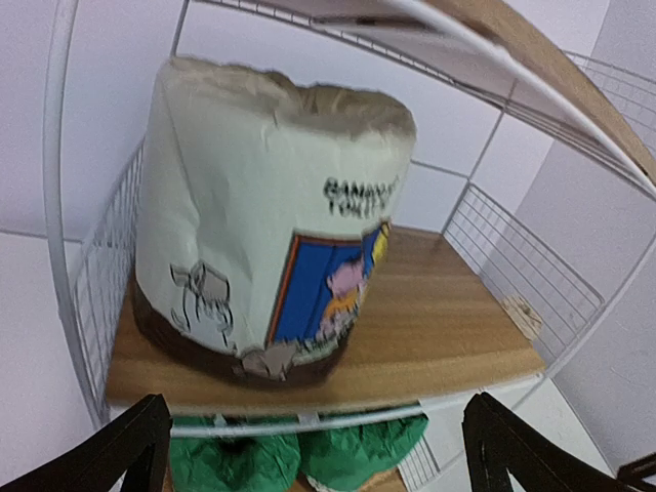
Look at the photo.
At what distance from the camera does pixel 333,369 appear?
6.4 inches
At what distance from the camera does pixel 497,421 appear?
2.9 inches
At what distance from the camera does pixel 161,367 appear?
5.5 inches
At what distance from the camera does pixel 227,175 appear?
3.8 inches
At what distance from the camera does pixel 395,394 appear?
6.6 inches
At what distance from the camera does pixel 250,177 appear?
3.8 inches
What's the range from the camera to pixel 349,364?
6.9 inches
